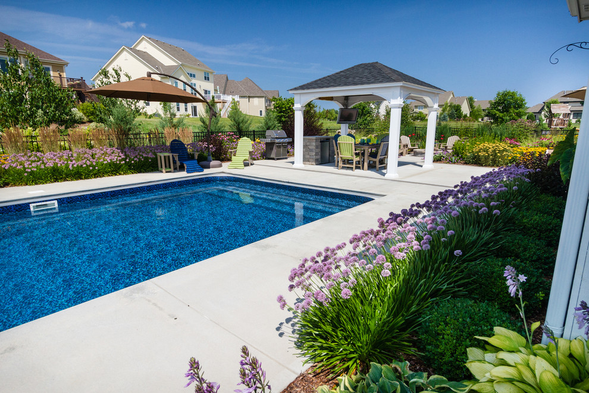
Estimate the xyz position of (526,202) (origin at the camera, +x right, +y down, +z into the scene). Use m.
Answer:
(3.37, 0.08, 4.54)

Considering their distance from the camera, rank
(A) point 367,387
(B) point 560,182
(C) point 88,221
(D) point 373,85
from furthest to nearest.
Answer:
(D) point 373,85 → (C) point 88,221 → (B) point 560,182 → (A) point 367,387

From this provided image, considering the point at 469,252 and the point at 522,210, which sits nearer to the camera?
the point at 469,252

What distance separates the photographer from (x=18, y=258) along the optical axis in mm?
4586

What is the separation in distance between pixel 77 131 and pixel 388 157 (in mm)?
9871

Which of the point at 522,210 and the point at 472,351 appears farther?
the point at 522,210

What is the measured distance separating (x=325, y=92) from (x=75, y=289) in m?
9.53

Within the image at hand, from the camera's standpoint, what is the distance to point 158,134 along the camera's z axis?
1188cm

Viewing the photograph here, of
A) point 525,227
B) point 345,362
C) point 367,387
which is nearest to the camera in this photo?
point 367,387

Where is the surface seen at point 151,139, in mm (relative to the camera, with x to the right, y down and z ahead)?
(-5510, -2211, 12047)

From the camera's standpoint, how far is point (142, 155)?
10812 mm

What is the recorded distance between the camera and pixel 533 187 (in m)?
5.21

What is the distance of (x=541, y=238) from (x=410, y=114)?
107 feet

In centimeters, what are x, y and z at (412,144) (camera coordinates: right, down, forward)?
(669, -295, 1772)

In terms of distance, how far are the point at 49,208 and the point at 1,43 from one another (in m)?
27.3

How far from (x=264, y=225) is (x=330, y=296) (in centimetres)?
389

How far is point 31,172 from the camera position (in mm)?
8578

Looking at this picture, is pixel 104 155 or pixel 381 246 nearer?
pixel 381 246

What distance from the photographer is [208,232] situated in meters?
5.74

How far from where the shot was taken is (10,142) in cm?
879

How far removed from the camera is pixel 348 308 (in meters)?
2.05

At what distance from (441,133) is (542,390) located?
17330mm

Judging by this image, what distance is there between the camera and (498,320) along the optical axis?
74.2 inches
